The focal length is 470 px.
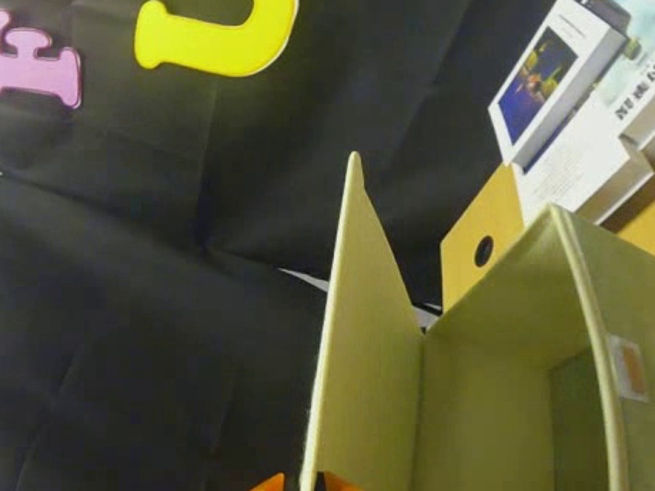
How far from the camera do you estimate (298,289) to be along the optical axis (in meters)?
1.15

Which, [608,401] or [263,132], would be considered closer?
[608,401]

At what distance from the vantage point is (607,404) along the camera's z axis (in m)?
0.17

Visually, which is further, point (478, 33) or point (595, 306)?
point (478, 33)

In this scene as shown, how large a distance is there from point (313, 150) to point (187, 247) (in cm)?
43.8

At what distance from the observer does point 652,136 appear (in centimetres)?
34.7

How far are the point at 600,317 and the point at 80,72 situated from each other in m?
1.07

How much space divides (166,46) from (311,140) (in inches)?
14.41

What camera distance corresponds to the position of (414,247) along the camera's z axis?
42.32 inches

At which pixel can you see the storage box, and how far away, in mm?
(590, 406), 356 mm

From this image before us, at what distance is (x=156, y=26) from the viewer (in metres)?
0.77

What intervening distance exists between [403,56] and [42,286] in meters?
0.93

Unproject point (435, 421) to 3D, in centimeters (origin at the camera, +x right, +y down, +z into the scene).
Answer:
(9.3, 16.6, 35.8)

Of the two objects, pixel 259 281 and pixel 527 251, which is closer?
pixel 527 251

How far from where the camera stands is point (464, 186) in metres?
0.91

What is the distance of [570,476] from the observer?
0.33 meters

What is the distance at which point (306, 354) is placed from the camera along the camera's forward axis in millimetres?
1027

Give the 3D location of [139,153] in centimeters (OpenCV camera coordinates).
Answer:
(-43.7, -25.8, 102.4)

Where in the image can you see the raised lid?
(361, 333)
